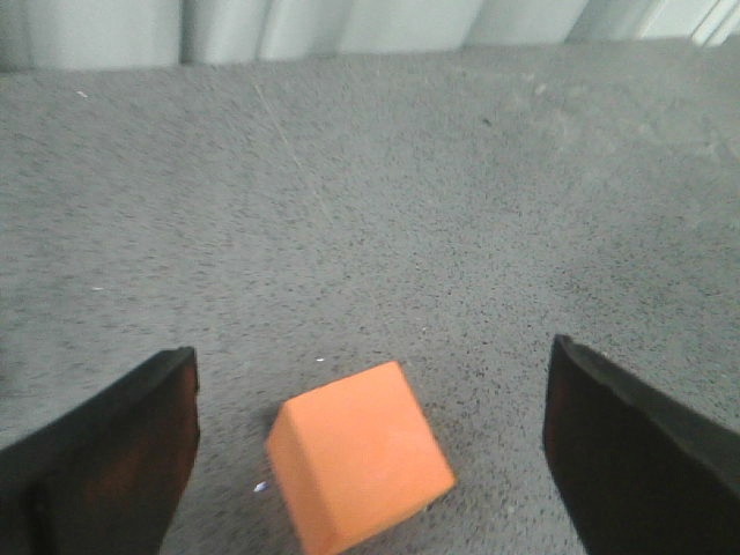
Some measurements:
### Find the depth of the surface at (x=687, y=24).
31.0 inches

### Looking at this photo, would you say the surface at (x=711, y=198) is nearer to the camera than the surface at (x=197, y=71)?
no

### Relative to the camera, is the surface at (x=679, y=155) farther off than the surface at (x=596, y=465)?
yes

### Work out which of the surface at (x=478, y=394) and the surface at (x=597, y=383) is closer to the camera.
the surface at (x=597, y=383)

### Q: distance between the surface at (x=478, y=394) and the surface at (x=197, y=71)?
13.1 inches

### What is the distance between the surface at (x=711, y=198) and the surface at (x=596, y=465), measured point to point?
22.4 inches

